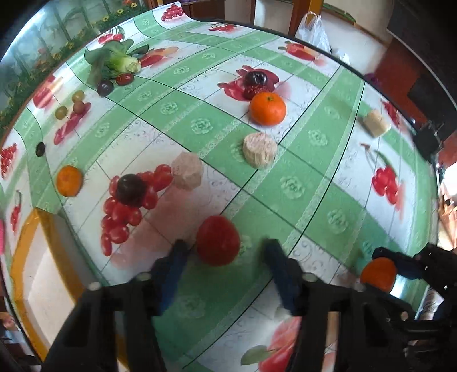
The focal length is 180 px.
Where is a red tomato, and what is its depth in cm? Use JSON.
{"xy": [218, 240], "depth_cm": 10.2}
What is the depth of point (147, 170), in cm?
14.4
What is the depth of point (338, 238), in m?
0.12
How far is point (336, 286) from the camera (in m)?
0.06
